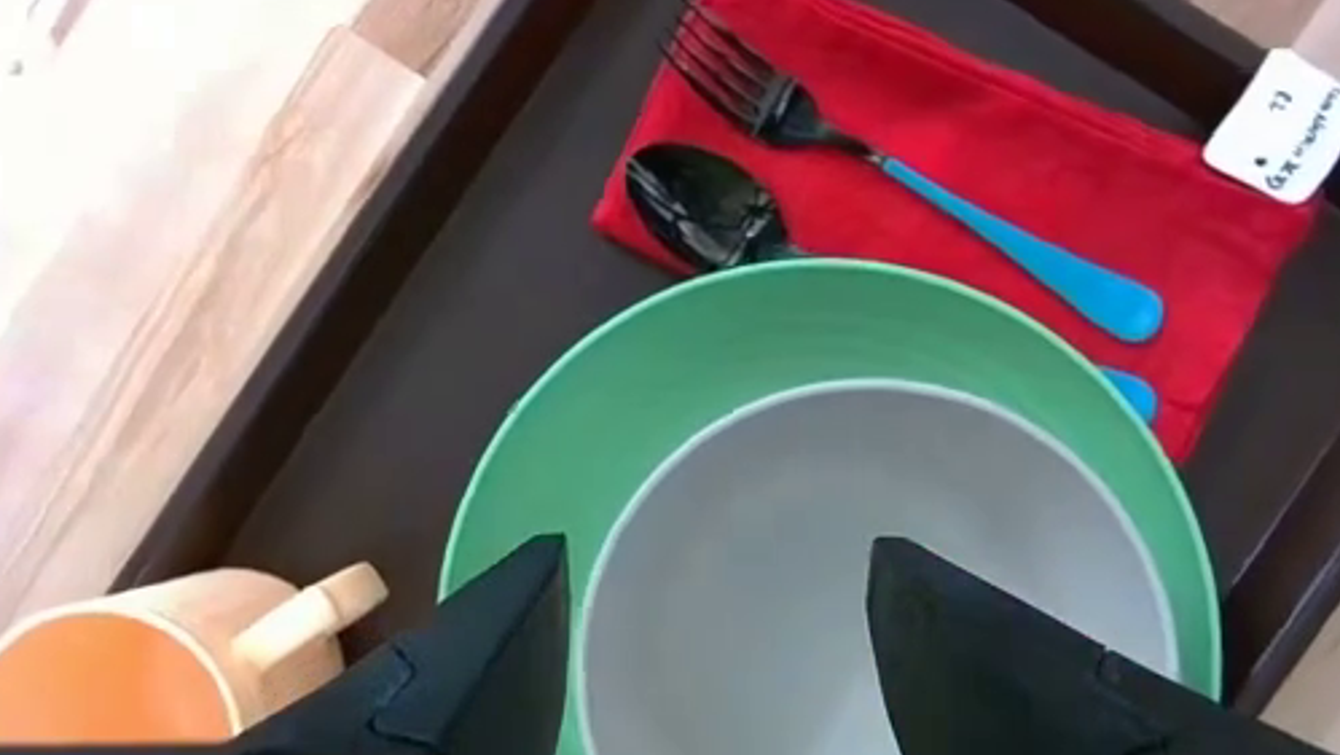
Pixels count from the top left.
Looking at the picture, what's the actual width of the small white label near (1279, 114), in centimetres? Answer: 3.7cm
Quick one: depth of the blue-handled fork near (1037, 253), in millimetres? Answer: 309mm
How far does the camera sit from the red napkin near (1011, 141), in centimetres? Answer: 31.1cm
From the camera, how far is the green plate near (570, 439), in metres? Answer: 0.301m
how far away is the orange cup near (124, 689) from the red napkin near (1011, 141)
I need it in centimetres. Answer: 34.3cm
